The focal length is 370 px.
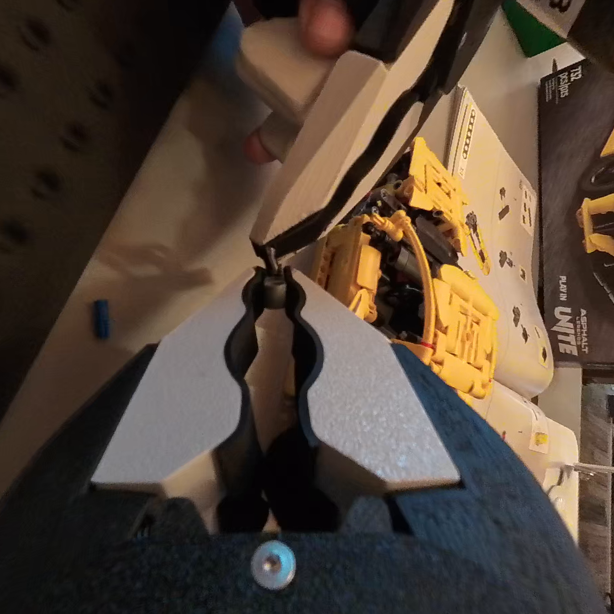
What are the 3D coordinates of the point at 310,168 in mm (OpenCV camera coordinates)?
(1, -44, 118)

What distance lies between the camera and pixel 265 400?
7.64 inches

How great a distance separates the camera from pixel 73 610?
0.043 metres

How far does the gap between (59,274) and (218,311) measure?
0.208 feet

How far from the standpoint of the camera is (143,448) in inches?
2.63

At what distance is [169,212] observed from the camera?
0.546 ft

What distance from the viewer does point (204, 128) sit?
0.183 metres

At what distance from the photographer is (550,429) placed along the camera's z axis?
1.486 feet

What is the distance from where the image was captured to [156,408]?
75 mm

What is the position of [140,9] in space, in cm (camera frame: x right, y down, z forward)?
(-6.7, -11.9, 14.4)

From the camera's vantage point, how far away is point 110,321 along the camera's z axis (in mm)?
145

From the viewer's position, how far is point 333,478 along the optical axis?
0.070 meters

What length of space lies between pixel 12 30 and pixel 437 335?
0.201 meters

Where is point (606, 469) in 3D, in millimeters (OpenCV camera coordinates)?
(322, 177, 423)

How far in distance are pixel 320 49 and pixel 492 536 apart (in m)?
0.136
